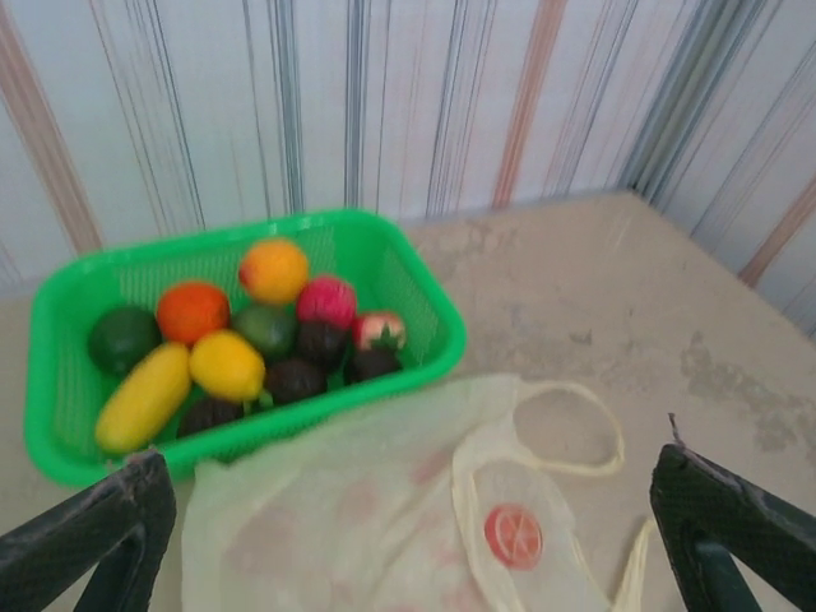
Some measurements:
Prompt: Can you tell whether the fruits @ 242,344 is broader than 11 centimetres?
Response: no

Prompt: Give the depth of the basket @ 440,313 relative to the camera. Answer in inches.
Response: 19.8 inches

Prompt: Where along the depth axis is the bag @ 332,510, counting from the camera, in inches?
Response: 17.5 inches

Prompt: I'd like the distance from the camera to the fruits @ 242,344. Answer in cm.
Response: 49.1 centimetres

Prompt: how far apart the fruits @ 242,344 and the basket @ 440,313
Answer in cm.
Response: 19.9 centimetres

